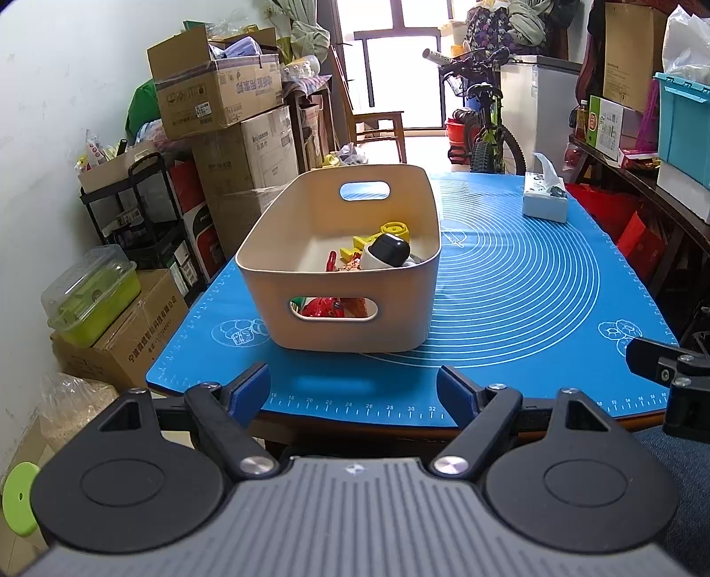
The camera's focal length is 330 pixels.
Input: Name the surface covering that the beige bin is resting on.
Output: A blue mat
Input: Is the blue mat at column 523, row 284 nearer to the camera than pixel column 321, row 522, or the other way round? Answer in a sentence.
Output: Pixel column 321, row 522 is closer.
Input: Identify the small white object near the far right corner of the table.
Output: It is a tissue box with a tissue sticking out of the top.
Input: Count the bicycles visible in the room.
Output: One
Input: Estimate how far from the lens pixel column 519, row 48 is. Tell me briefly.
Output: Close to 57.4 inches.
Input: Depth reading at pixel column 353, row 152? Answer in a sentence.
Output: It's 76.2 inches away.
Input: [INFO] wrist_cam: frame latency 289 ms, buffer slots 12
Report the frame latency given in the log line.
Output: The frame latency is 289 ms.
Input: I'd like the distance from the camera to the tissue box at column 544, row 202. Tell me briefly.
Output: Around 20.6 inches.
